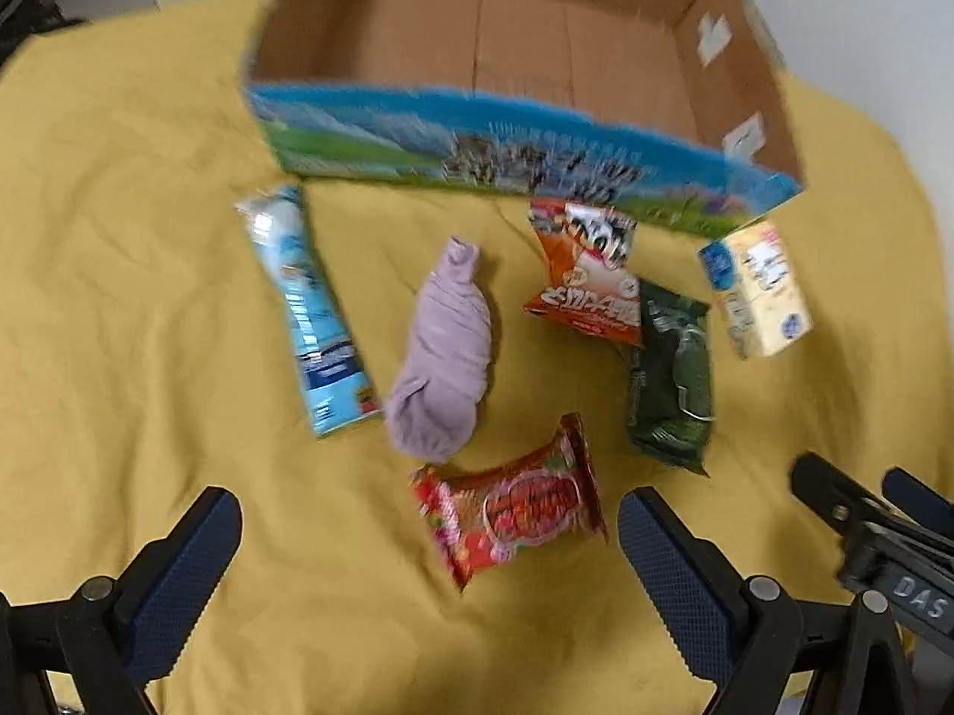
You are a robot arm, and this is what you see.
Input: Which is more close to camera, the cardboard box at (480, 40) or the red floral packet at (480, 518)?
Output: red floral packet
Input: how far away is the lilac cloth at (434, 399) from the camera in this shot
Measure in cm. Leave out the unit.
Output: 24.8
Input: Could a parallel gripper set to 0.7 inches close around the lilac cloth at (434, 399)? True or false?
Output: False
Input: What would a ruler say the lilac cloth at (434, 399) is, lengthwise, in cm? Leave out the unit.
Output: 12.3
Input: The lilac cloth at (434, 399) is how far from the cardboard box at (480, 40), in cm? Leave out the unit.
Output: 28.0
